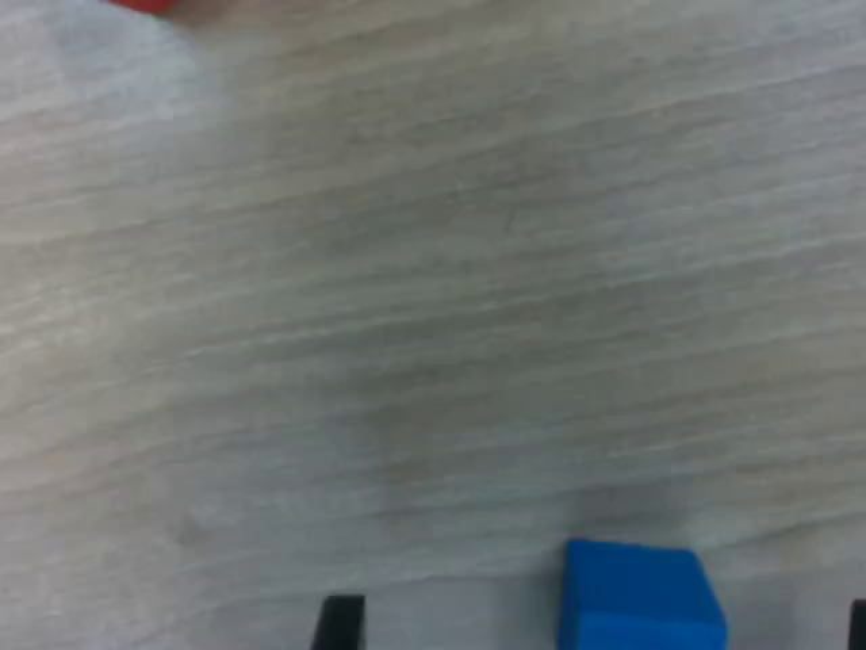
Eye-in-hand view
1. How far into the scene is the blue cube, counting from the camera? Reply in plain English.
Maybe 14.8 cm.
